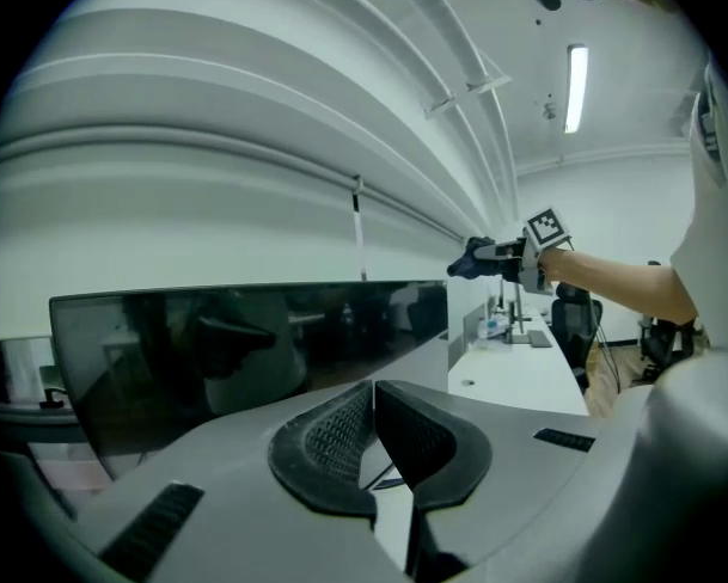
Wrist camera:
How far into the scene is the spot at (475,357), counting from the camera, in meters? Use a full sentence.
The estimated depth of the spot at (475,357) from the camera is 0.982m.
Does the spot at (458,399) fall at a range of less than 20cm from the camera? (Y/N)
Y
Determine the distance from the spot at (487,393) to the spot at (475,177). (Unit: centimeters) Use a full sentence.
A straight line from the spot at (487,393) to the spot at (475,177) would be 253.7cm long.
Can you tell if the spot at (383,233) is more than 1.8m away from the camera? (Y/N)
N
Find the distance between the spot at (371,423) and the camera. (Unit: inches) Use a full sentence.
The camera sees the spot at (371,423) at a depth of 3.8in.
